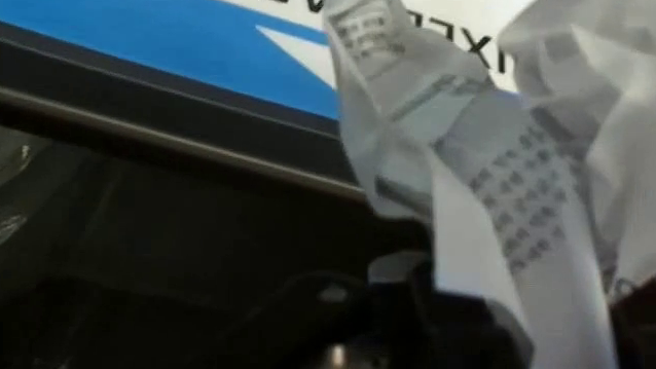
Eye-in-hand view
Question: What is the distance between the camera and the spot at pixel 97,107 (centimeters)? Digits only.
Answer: 22.9

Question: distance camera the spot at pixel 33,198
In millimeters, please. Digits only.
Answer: 374

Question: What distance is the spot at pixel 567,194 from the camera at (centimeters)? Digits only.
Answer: 12.8

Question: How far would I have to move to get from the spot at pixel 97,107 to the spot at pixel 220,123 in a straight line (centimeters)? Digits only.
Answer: 3.7

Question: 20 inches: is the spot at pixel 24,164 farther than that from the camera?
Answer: No.

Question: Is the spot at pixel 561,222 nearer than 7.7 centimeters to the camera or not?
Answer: No.

